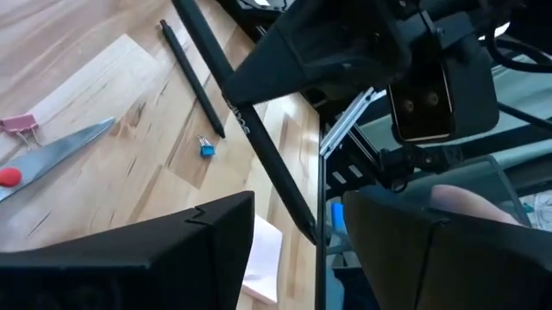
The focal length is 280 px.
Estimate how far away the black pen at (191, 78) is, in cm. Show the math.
Actual size ~ 14.6 cm
Opposite edges: (161, 20), (223, 138)
Size in the image = sqrt((223 - 161)**2 + (138 - 20)**2) = 133 px
Depth = focal length * actual size / size in the image = 280 * 14.6 / 133 = 30.7 cm
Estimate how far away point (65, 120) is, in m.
0.191
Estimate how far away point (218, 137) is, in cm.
30.4
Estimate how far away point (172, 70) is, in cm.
29.1
